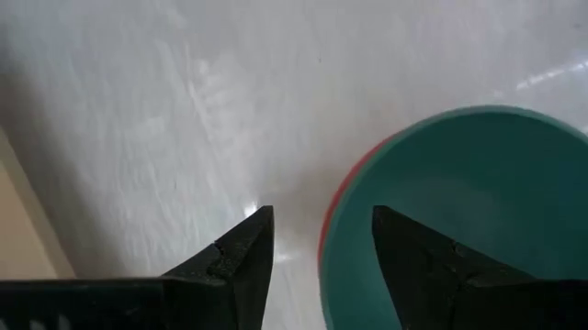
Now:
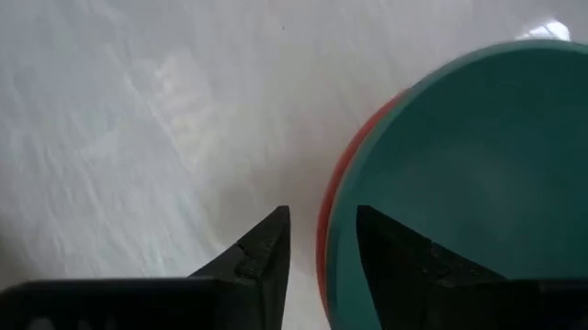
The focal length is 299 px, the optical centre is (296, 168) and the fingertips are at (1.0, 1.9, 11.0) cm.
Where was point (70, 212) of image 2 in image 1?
[133, 186]
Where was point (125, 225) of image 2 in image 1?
[172, 202]
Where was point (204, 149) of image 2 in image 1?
[239, 146]
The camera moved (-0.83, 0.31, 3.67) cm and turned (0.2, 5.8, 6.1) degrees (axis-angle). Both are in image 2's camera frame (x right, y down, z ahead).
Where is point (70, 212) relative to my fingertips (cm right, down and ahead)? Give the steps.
Match in image 1: (133, 186)
Lens distortion: small, but there's too little parallax to triangulate reliably
Estimated depth ≈ 19.3 cm
Right of the camera ≈ -14.9 cm
Down from the camera ≈ 2.9 cm
From the fingertips = (right, down, depth) - fingertips = (-14.9, 2.9, 19.3) - (1.0, 1.9, 11.0) = (-15.9, 1.0, 8.3) cm
Between the fingers? no
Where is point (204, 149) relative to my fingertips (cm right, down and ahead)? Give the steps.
Match in image 1: (239, 146)
Lens distortion: small
With the camera's turn undone = (239, 146) rotated by (-0.2, -5.8, -6.1) degrees = (205, 154)
Disparity in y = 154 - 149 = 5 px, too small to triangulate
Estimated depth ≈ 19.6 cm
Right of the camera = (x - centre x) * depth / focal length = (204 - 296) * 19.6 / 299 = -6.0 cm
Down from the camera = (y - centre y) * depth / focal length = (149 - 168) * 19.6 / 299 = -1.2 cm
From the fingertips = (right, down, depth) - fingertips = (-6.0, -1.2, 19.6) - (1.0, 1.9, 11.0) = (-7.0, -3.1, 8.6) cm
Between the fingers? no
